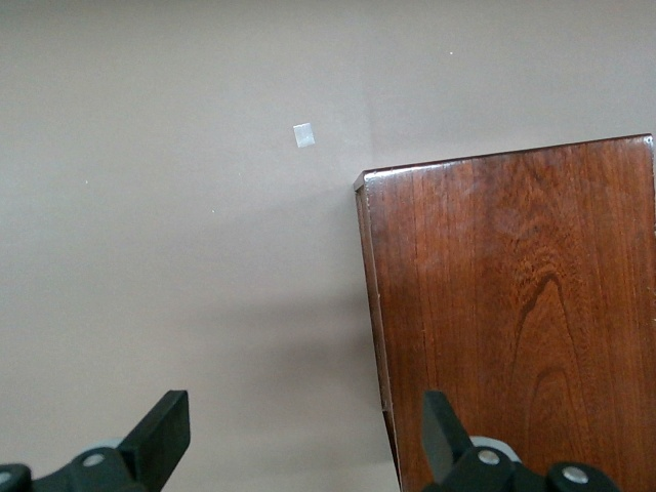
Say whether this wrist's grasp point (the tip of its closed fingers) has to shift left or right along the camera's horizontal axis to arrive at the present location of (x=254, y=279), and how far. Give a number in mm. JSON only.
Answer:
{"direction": "left", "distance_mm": 100}

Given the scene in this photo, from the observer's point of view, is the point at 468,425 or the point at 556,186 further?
the point at 468,425

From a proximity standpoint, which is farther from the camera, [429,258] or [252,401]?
[252,401]

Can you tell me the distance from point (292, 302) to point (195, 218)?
18.3cm

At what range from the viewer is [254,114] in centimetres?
54.9

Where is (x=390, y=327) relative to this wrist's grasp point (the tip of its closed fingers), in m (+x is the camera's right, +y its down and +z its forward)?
(0.064, 0.008, 0.200)

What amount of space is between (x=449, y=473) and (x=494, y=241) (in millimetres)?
287

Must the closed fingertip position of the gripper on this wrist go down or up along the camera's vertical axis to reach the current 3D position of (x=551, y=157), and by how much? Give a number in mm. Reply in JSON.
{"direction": "up", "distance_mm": 145}

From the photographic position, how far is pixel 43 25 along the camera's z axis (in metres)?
0.537

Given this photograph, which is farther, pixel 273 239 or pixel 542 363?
pixel 273 239

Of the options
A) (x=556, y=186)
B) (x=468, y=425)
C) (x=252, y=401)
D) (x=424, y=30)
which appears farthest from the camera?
(x=252, y=401)

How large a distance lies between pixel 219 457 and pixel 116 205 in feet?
1.327

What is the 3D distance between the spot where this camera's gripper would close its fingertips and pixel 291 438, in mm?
488

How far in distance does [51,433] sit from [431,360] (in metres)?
0.589

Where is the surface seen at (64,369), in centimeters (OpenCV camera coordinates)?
(-39.7, 17.7, 58.5)

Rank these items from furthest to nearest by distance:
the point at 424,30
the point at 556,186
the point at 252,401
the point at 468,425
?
the point at 252,401 > the point at 424,30 > the point at 468,425 > the point at 556,186

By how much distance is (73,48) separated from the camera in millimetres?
540

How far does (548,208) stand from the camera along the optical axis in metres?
0.353

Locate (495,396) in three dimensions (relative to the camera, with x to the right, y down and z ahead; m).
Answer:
(0.155, 0.137, 0.371)

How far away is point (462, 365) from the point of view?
368 millimetres

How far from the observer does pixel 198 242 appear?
0.567 meters

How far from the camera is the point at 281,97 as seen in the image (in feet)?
1.793

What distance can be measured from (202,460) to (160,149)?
0.466 meters

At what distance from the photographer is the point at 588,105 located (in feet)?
1.795

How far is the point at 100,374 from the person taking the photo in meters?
0.586

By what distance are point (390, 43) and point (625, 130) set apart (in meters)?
0.351

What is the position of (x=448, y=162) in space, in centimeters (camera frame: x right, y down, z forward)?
(10.4, -7.8, 35.2)
